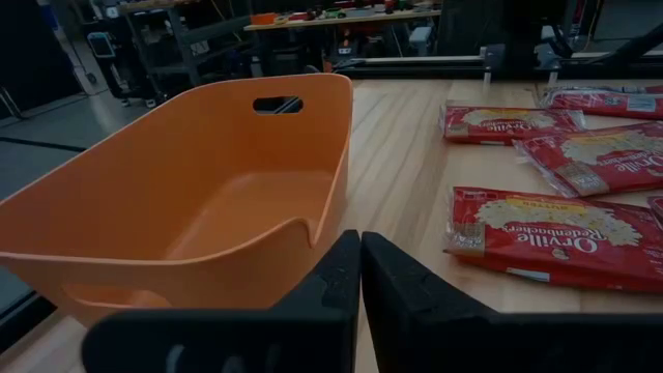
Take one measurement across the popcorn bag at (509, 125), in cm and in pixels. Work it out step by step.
Physical span: about 18.0 cm
Opposite edges: (440, 123), (583, 129)
Apparent span = sqrt((583 - 440)^2 + (129 - 123)^2) = 143 px
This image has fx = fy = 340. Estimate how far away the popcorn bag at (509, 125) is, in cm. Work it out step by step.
Depth = focal length * physical span / apparent span = 340 * 18.0 / 143 = 42.8 cm
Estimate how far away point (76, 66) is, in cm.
445.1
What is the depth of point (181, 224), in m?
0.337
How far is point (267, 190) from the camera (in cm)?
38.8
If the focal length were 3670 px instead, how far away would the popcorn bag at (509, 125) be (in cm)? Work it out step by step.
Depth = focal length * physical span / apparent span = 3670 * 18.0 / 143 = 462.0 cm
